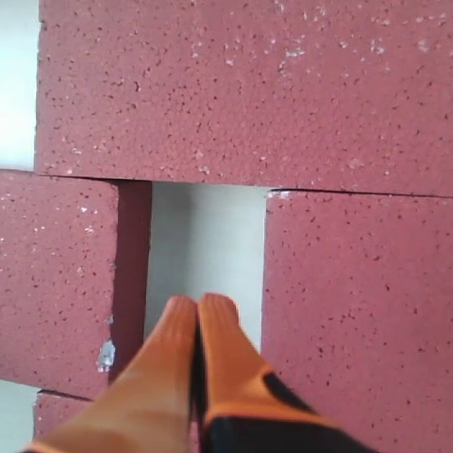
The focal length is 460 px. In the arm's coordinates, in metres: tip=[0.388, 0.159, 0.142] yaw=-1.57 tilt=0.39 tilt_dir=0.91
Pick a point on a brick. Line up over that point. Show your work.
Brick: pixel (24, 266)
Going straight down, the gripper lands at: (266, 246)
Error right in the picture: about -0.135 m
Error up in the picture: about -0.022 m
Picture right, in the arm's axes = (cos(yaw), sin(yaw)) = (cos(-1.57), sin(-1.57)) = (0.001, -1.000)
Picture up, in the arm's axes = (-sin(yaw), cos(yaw)) = (1.000, 0.001)
Move = error right * picture right + error up * picture up = -0.135 * (0.001, -1.000) + (-0.022) * (1.000, 0.001) = (-0.022, 0.135) m
Target = tip + move = (0.388, 0.159) + (-0.022, 0.135) = (0.366, 0.294) m
Distance to move = sqrt((-0.022)^2 + 0.135^2) = 0.137 m
Lined up before moving (within 0.02 m)? 0.137 >= 0.02, so no
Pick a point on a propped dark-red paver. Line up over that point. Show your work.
Propped dark-red paver: pixel (376, 94)
Going straight down, the gripper lands at: (266, 246)
Error right in the picture: about 0.045 m
Error up in the picture: about 0.073 m
Picture right, in the arm's axes = (cos(yaw), sin(yaw)) = (cos(-1.57), sin(-1.57)) = (0.001, -1.000)
Picture up, in the arm's axes = (-sin(yaw), cos(yaw)) = (1.000, 0.001)
Move = error right * picture right + error up * picture up = 0.045 * (0.001, -1.000) + 0.073 * (1.000, 0.001) = (0.073, -0.045) m
Target = tip + move = (0.388, 0.159) + (0.073, -0.045) = (0.461, 0.114) m
Distance to move = sqrt(0.073^2 + (-0.045)^2) = 0.086 m
Lined up before moving (within 0.02 m)? 0.086 >= 0.02, so no
